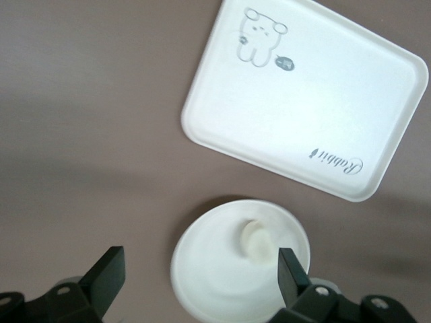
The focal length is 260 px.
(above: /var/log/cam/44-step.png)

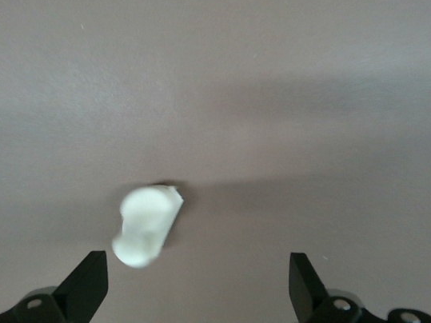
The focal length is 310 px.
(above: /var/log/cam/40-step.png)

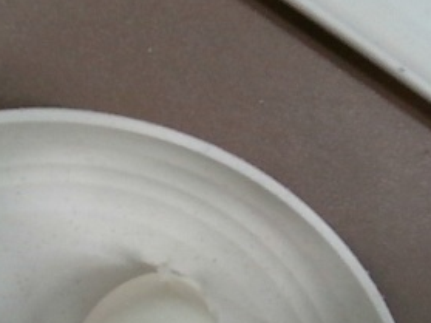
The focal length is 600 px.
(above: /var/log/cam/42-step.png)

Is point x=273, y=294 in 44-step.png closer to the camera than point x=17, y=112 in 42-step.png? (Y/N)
N.

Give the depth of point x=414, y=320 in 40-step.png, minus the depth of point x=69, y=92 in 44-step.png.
-8.8 inches.

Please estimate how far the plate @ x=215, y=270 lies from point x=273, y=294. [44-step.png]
About 4.0 inches.

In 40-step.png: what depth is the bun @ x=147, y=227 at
About 10.2 inches.

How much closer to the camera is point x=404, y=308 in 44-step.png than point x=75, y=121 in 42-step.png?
1.7 inches.

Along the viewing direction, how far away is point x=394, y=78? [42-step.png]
About 7.0 inches.

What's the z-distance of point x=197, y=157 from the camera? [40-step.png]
About 10.4 inches.

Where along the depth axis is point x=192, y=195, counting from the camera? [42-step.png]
About 6.1 inches.

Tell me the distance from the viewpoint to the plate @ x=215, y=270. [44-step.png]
About 15.0 inches.

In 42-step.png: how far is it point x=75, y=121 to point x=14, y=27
About 1.5 inches.

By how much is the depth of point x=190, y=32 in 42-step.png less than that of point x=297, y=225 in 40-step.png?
4.4 inches.

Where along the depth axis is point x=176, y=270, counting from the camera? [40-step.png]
About 11.2 inches.

